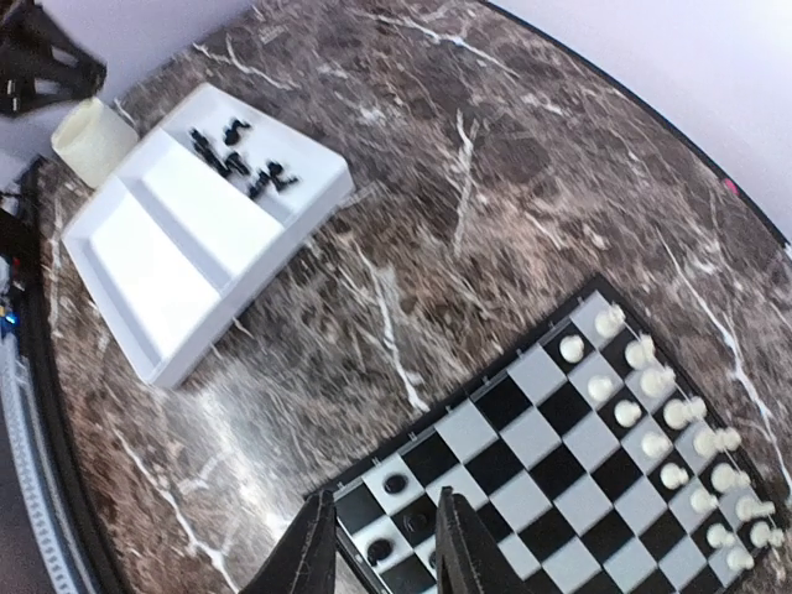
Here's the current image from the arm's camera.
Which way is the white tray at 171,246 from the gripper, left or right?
left
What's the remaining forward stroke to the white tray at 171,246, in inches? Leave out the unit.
12.9
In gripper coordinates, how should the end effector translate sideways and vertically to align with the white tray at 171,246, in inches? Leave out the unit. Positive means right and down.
(-8.9, 1.6)
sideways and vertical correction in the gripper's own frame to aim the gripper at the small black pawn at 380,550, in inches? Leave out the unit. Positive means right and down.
(-0.1, 7.2)
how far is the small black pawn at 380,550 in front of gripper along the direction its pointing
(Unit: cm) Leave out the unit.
9.7
